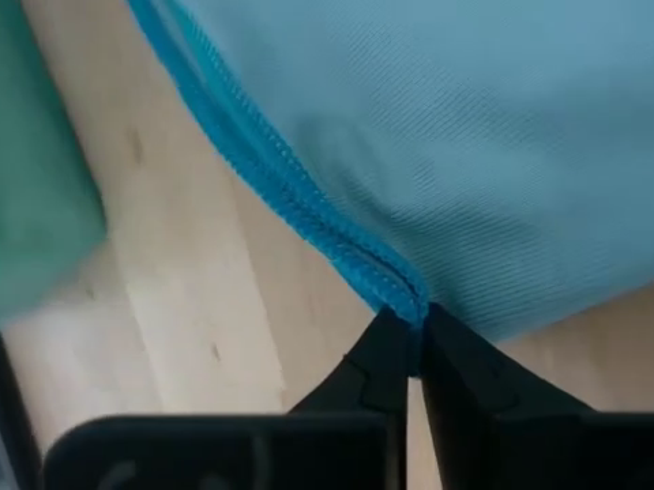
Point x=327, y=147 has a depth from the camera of 12.5 centimeters.
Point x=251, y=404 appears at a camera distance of 17.9 centimeters.
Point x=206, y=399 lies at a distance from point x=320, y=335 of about 8.1 centimeters.
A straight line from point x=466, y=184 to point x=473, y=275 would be 2.2 centimeters long.
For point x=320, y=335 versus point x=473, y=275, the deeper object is point x=320, y=335.
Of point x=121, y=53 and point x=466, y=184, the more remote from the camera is point x=121, y=53.
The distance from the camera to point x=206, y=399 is 19.8 centimeters.
